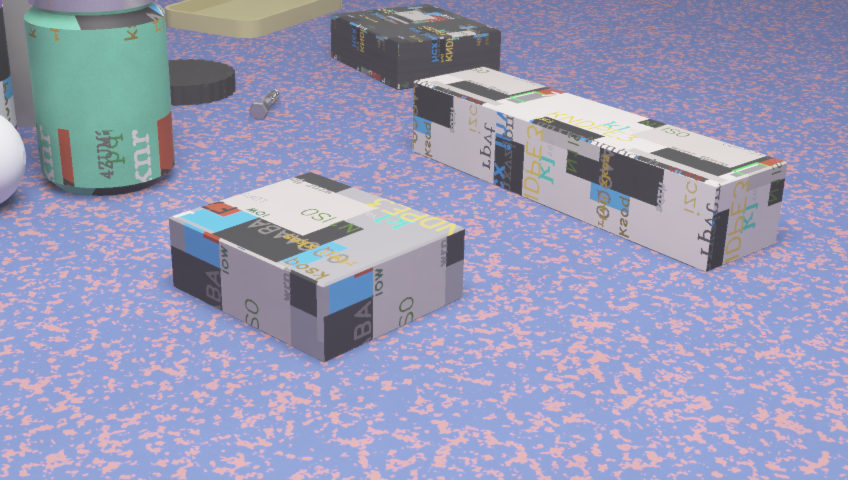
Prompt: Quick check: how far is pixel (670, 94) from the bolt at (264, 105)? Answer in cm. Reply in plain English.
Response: ~23.9cm

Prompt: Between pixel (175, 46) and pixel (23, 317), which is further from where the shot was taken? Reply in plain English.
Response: Pixel (175, 46), I'd say.

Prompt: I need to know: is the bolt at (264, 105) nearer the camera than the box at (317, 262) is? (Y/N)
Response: N

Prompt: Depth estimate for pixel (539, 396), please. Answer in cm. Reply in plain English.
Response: Estimated at 37.7cm.

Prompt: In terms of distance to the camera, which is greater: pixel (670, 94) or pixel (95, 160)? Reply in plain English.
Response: Pixel (670, 94) is more distant.

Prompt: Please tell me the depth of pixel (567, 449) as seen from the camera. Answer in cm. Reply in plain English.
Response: Estimated at 34.9cm.

